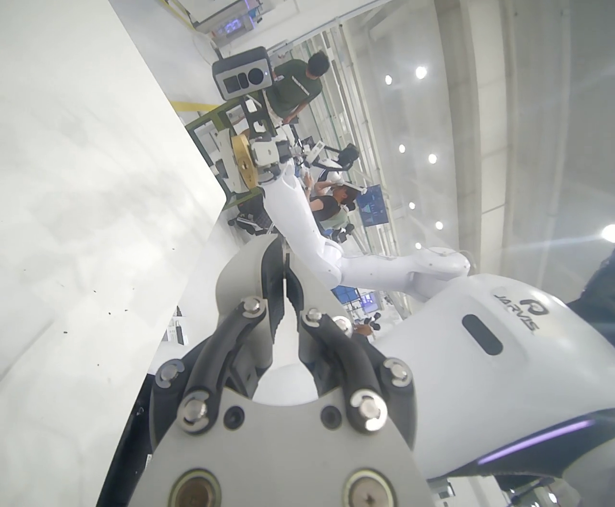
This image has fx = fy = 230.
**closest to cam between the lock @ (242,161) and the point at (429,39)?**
lock @ (242,161)

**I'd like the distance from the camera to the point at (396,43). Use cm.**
351.4

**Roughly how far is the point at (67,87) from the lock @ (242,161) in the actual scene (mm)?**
323

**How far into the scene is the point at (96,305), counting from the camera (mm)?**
236

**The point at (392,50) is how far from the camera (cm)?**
362.1

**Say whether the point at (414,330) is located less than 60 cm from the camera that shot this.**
Yes.

